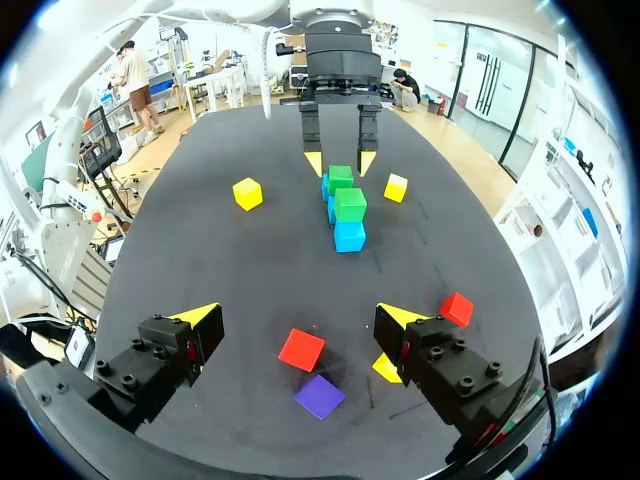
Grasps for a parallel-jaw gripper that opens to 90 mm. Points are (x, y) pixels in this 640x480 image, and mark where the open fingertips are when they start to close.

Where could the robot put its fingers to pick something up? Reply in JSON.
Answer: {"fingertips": [[232, 209], [270, 199]]}

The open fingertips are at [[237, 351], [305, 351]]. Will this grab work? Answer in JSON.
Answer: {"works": false, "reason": "finger_hits_object"}

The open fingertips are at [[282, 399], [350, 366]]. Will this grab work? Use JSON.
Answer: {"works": false, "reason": "misses"}

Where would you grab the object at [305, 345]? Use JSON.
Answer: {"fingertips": [[276, 342], [328, 362]]}

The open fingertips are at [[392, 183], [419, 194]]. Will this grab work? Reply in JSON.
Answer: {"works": false, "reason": "slips"}

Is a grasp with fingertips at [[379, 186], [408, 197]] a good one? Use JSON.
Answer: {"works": true}

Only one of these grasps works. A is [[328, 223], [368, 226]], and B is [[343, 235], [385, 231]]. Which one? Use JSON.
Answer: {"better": "A", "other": "slips"}

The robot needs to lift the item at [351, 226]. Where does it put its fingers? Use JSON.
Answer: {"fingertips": [[326, 223], [369, 220]]}

